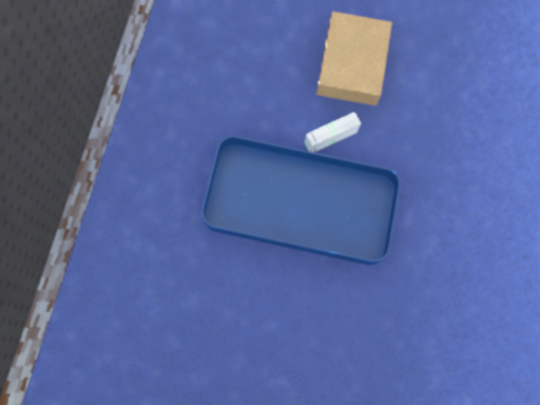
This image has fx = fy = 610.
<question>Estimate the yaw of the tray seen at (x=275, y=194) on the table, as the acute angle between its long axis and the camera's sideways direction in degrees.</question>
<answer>approximately 12°</answer>
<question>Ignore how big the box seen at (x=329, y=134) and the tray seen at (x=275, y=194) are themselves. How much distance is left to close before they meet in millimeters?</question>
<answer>approximately 6 mm</answer>
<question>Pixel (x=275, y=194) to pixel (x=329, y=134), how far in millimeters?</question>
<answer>approximately 95 mm</answer>
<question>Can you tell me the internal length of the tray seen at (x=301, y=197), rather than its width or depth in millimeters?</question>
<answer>approximately 213 mm</answer>
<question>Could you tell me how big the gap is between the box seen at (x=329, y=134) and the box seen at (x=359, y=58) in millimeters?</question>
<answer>approximately 27 mm</answer>
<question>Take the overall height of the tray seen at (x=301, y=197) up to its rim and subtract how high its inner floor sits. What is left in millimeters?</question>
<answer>approximately 23 mm</answer>
